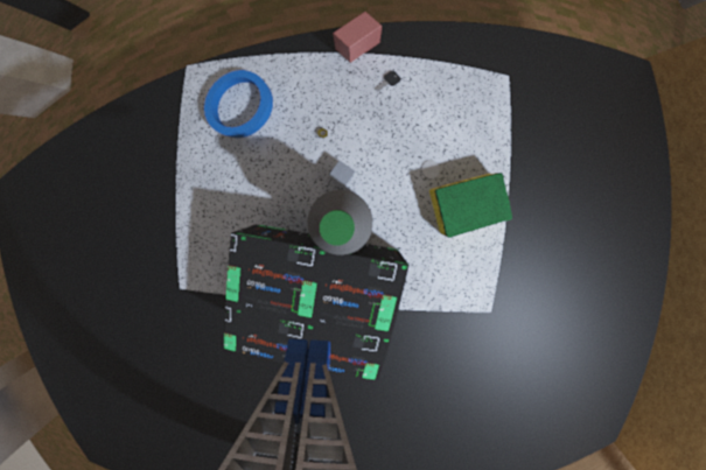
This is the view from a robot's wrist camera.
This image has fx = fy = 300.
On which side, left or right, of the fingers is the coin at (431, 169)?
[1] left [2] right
2
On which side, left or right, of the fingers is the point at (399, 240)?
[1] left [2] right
2
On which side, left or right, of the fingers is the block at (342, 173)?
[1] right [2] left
1
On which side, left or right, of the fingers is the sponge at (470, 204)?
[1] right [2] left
1
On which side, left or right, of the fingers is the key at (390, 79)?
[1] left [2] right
2
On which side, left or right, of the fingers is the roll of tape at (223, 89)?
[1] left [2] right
1
